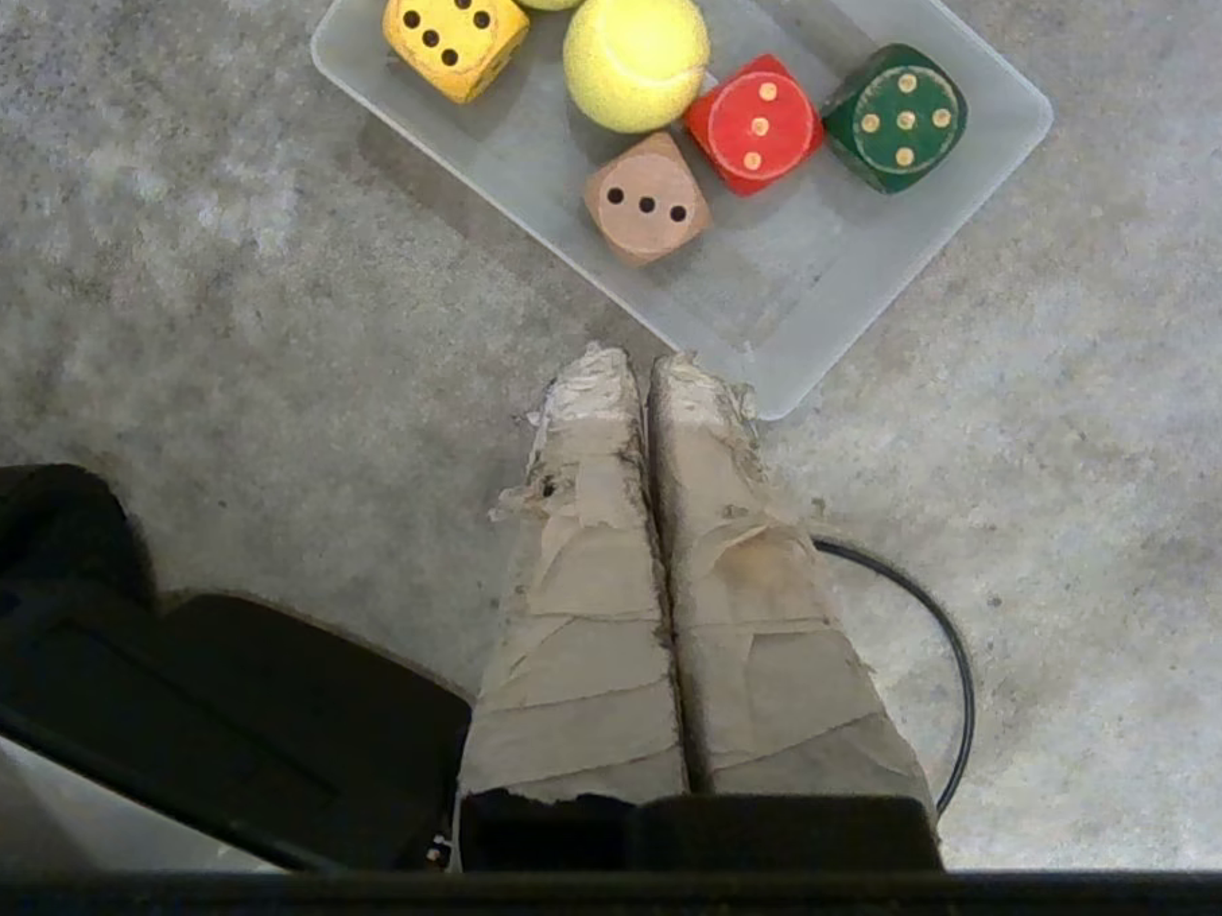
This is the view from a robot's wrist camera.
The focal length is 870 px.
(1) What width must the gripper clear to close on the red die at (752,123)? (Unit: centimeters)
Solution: 4.9 cm.
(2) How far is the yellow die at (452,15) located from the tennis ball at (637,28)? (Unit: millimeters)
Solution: 79 mm.
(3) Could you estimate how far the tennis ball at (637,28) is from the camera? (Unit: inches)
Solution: 14.1 in.
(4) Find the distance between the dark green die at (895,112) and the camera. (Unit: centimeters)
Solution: 37.2 cm.
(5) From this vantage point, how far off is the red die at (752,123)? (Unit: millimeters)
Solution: 377 mm.
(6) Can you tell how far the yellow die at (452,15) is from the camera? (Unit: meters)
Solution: 0.366 m.
